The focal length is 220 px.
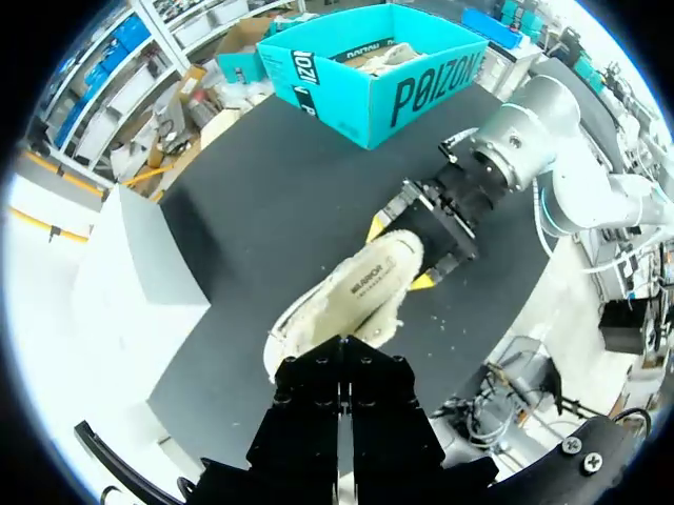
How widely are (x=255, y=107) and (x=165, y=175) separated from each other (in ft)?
5.319

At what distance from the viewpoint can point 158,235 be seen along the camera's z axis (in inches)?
12.06

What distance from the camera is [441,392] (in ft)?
0.905

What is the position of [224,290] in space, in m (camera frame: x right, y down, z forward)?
(-0.196, 0.053, 0.328)

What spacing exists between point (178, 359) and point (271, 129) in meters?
0.491

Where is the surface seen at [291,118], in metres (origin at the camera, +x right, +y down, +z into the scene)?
(-0.105, -0.283, 0.376)

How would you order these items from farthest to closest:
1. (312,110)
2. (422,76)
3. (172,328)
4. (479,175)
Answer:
(312,110) > (172,328) > (422,76) > (479,175)

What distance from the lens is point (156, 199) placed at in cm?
126.3

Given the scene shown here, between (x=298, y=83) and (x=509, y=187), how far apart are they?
1.189ft

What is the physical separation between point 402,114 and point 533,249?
1.105 feet

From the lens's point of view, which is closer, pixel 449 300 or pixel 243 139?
pixel 449 300

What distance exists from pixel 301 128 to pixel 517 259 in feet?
1.508

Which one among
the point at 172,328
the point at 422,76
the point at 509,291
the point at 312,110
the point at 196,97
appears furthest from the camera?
the point at 196,97

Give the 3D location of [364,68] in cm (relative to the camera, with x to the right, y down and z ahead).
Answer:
(5.0, -44.9, 38.2)

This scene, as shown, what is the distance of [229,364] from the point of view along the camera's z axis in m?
0.306

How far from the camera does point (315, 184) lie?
34.5 centimetres

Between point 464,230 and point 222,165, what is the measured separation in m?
0.438

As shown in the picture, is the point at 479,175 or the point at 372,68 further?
the point at 372,68

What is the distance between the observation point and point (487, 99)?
357 millimetres

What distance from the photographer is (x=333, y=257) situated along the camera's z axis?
1.060 feet

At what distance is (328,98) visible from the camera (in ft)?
0.937

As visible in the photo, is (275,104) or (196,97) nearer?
(275,104)

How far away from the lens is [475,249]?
0.766 ft
